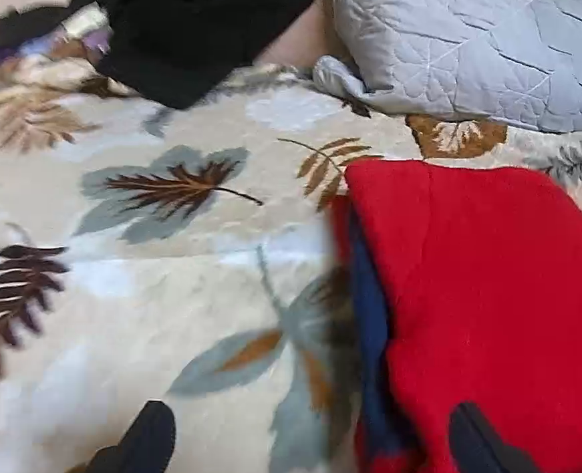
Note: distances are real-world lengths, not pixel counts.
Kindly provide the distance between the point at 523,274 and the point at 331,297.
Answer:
Approximately 11.9 centimetres.
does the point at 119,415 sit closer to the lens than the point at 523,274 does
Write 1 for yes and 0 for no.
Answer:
1
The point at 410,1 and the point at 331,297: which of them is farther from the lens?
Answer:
That's the point at 410,1.
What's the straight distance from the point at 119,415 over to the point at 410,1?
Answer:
It's about 48.4 centimetres.
